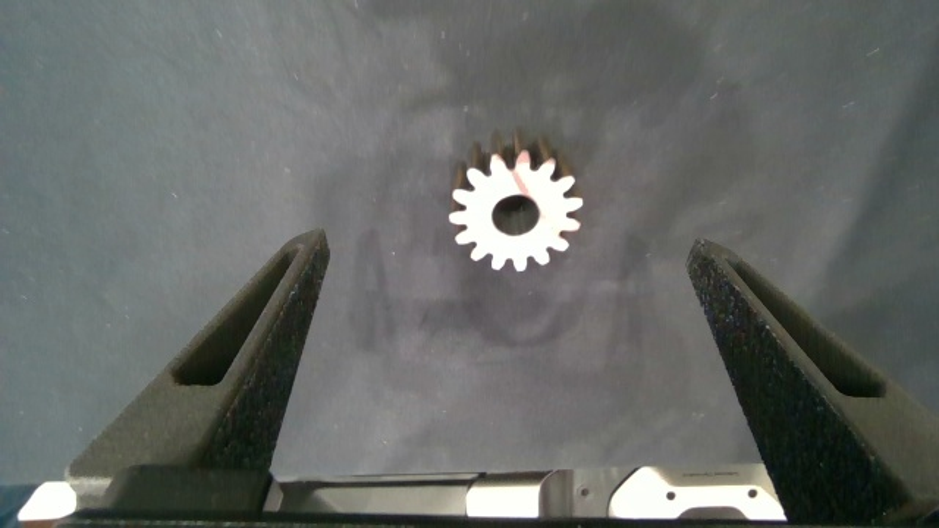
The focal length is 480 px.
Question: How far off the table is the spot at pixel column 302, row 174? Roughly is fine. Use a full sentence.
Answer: Relative to the table, the height of the spot at pixel column 302, row 174 is 0 centimeters.

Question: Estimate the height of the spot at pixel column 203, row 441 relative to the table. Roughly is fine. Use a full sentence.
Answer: Measured up from the table, the spot at pixel column 203, row 441 is at 12 centimeters.

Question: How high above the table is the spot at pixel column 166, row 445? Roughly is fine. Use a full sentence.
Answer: The spot at pixel column 166, row 445 is 12 centimeters above the table.

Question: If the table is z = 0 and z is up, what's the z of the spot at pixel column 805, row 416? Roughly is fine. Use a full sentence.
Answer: The spot at pixel column 805, row 416 is 10 centimeters above the table.

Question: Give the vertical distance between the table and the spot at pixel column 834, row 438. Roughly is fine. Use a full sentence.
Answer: Relative to the table, the height of the spot at pixel column 834, row 438 is 11 centimeters.

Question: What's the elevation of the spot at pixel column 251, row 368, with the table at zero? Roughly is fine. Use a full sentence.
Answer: The spot at pixel column 251, row 368 is 10 centimeters above the table.

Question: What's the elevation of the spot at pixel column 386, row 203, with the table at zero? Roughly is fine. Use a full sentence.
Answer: Measured up from the table, the spot at pixel column 386, row 203 is at 0 centimeters.

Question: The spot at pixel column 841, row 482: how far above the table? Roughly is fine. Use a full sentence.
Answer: Relative to the table, the height of the spot at pixel column 841, row 482 is 12 centimeters.

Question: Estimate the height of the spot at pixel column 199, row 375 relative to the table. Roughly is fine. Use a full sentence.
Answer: Relative to the table, the height of the spot at pixel column 199, row 375 is 10 centimeters.

